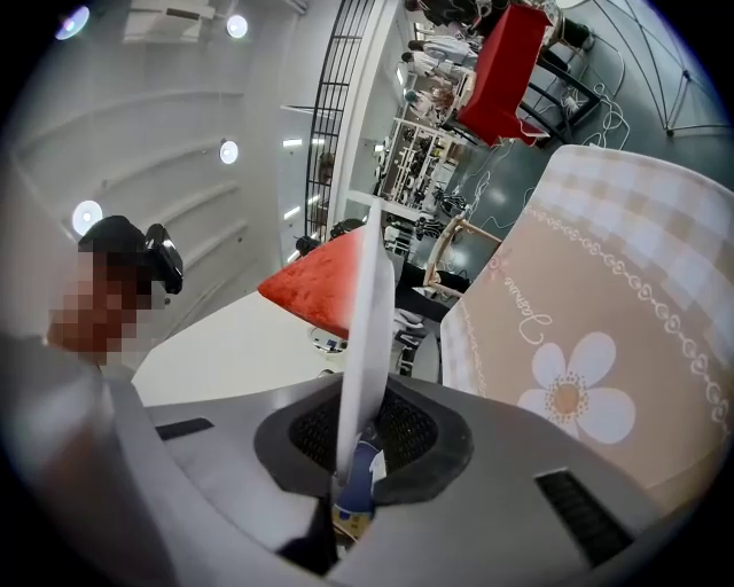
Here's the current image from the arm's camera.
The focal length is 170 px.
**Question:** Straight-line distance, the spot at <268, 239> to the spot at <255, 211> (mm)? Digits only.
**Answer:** 1141

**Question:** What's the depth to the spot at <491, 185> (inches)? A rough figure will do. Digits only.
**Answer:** 63

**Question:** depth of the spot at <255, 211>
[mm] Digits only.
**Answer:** 4471

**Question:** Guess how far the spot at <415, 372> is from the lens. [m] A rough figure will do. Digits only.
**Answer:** 1.12

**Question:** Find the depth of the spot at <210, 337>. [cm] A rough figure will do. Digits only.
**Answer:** 200

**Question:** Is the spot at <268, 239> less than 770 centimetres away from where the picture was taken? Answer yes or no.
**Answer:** Yes

